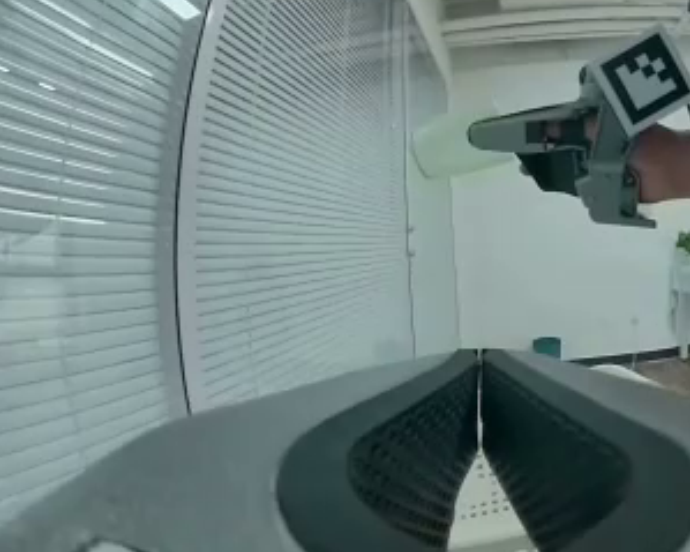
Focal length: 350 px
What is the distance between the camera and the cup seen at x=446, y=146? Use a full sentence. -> The distance from the camera to the cup seen at x=446, y=146 is 32.2 centimeters.
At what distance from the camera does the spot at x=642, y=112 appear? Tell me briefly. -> The scene depth at the spot at x=642, y=112 is 15.6 centimeters.
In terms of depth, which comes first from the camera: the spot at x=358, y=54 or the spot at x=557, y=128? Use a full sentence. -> The spot at x=358, y=54 and the spot at x=557, y=128 differ in depth, and the closer of them is the spot at x=557, y=128.
